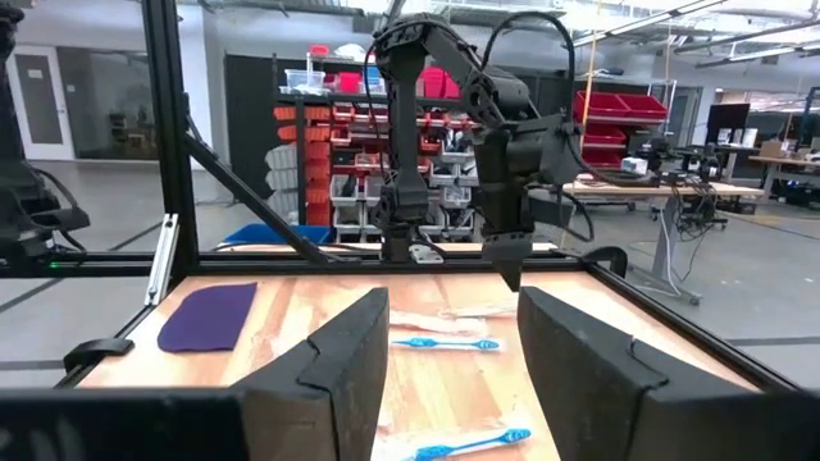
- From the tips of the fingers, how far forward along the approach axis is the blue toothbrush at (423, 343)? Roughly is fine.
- 34 cm
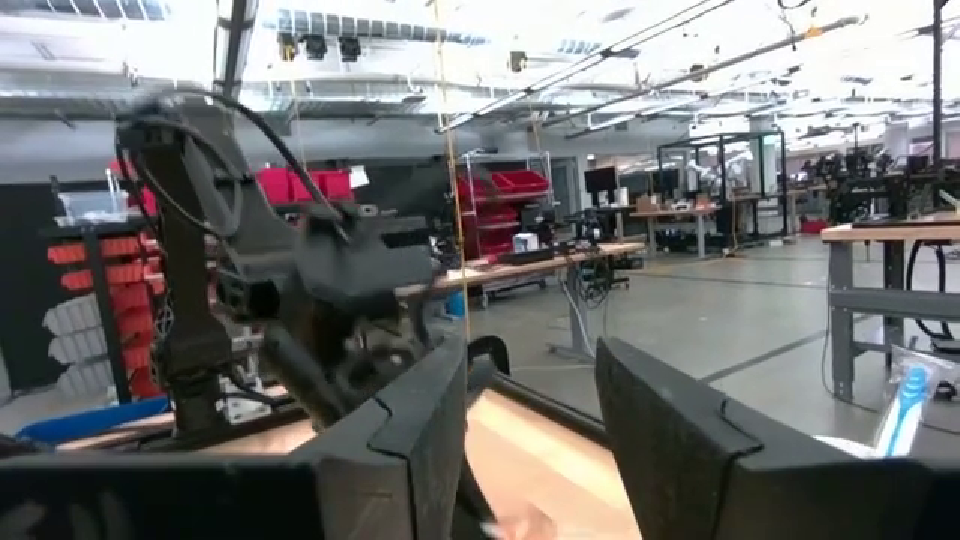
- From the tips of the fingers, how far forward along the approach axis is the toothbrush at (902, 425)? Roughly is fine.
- 13 cm
